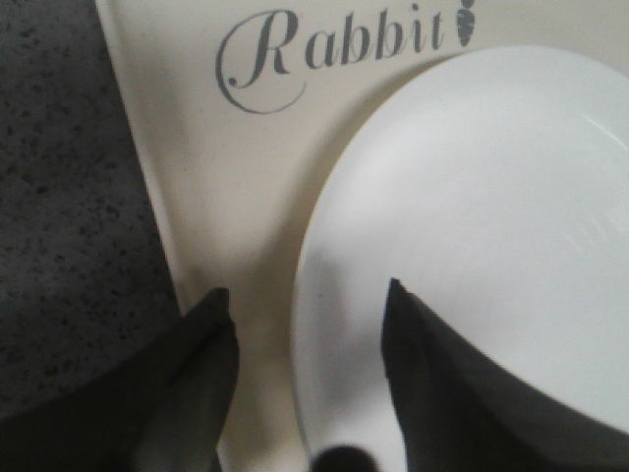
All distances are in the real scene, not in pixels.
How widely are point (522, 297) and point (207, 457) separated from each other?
0.401 feet

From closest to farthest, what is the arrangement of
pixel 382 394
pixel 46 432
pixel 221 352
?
pixel 46 432 → pixel 221 352 → pixel 382 394

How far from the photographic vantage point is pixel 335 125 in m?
0.16

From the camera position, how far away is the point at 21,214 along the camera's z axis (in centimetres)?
13.0

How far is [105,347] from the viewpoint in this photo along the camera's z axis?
133 millimetres

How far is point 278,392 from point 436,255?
0.226ft

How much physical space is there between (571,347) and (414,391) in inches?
4.14

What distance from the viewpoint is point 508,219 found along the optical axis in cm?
17.6

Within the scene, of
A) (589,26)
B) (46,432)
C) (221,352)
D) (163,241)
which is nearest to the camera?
(46,432)

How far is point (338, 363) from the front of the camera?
0.493 feet

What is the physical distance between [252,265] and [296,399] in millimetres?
40

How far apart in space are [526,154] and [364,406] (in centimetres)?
10.7

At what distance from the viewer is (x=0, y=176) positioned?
129 mm

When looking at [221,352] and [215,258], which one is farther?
[215,258]

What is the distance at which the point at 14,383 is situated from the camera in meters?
0.12

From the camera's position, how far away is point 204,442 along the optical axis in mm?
102

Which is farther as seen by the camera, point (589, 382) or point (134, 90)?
point (589, 382)

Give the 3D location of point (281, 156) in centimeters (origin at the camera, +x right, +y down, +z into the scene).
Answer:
(-1.1, -1.8, 15.2)

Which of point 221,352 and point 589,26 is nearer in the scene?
point 221,352

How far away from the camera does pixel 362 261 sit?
0.508 feet

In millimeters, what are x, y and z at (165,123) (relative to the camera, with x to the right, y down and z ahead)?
(-44, -27, 142)

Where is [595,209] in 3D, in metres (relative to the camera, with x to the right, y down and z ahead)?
(0.109, -0.002, 0.189)

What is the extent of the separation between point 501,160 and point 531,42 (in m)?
0.05
